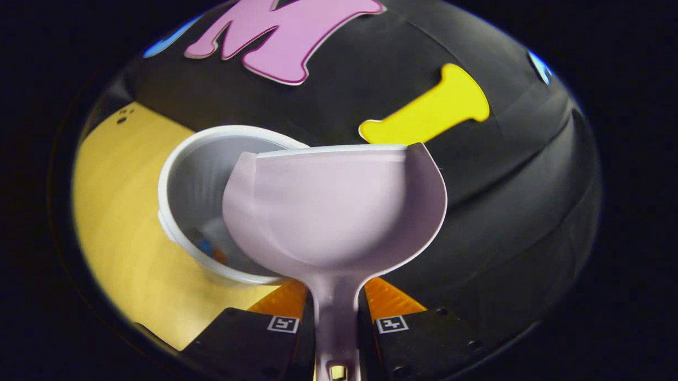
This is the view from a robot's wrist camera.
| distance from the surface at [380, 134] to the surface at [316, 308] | 37.0 cm |
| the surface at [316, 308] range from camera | 8.1 cm |
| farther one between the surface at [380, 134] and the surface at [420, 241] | the surface at [380, 134] |
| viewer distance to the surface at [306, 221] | 16.0 cm |
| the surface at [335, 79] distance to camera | 25.7 cm |
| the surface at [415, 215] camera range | 15.3 cm |
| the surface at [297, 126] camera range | 37.7 cm |
